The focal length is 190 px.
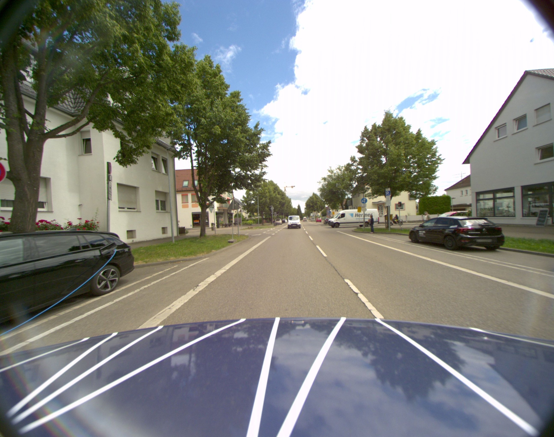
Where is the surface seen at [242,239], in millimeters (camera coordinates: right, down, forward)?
(-2829, 1458, 15383)

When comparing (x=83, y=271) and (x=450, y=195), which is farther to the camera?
(x=450, y=195)

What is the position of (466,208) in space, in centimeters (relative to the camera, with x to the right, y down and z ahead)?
(3345, -217, 3455)

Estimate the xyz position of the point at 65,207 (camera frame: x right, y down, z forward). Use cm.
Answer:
(-1151, -70, 1056)

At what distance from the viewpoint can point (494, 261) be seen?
6710mm

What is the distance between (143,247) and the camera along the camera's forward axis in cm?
1179

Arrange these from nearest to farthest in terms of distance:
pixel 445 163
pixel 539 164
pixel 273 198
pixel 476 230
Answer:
pixel 476 230 → pixel 539 164 → pixel 445 163 → pixel 273 198

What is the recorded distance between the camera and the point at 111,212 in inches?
448

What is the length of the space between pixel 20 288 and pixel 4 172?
3.66 m

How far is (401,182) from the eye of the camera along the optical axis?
1664 cm

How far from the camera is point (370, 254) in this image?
27.8ft

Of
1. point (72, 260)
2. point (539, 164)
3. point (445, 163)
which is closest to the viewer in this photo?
point (72, 260)

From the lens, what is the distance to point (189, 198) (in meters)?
34.2

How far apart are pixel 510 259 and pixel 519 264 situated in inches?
33.6

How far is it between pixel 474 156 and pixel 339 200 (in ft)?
81.8

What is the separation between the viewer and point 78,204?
36.6ft

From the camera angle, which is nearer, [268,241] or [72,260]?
[72,260]

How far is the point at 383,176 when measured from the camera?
671 inches

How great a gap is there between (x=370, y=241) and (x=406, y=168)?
954 centimetres

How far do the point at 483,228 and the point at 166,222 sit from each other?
19347mm

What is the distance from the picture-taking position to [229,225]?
138 feet

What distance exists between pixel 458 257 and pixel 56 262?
11.8m

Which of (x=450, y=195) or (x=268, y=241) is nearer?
(x=268, y=241)
